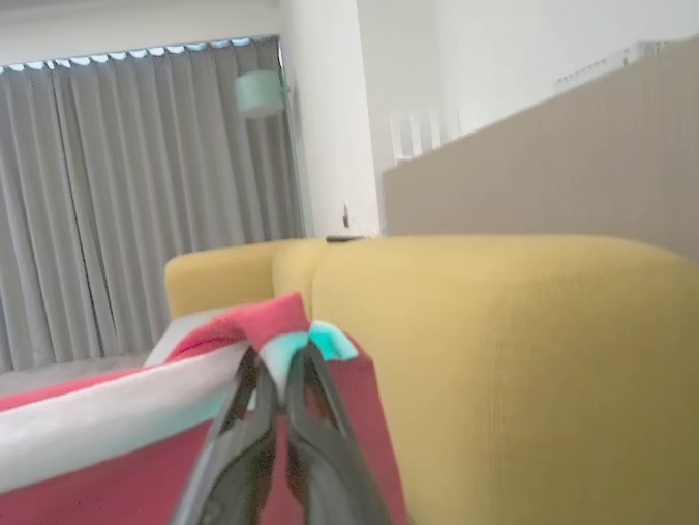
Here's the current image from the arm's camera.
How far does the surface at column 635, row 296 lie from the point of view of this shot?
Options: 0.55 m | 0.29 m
0.55 m
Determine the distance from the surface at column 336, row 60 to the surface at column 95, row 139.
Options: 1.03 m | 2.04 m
2.04 m
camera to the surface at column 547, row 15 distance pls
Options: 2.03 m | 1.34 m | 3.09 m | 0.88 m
1.34 m
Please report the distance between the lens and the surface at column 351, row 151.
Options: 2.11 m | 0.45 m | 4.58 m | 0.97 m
2.11 m
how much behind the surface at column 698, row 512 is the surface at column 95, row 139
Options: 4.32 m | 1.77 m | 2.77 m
2.77 m
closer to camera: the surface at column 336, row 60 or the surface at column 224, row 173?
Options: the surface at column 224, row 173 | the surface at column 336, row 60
the surface at column 336, row 60
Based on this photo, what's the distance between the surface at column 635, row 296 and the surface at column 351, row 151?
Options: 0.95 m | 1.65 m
1.65 m
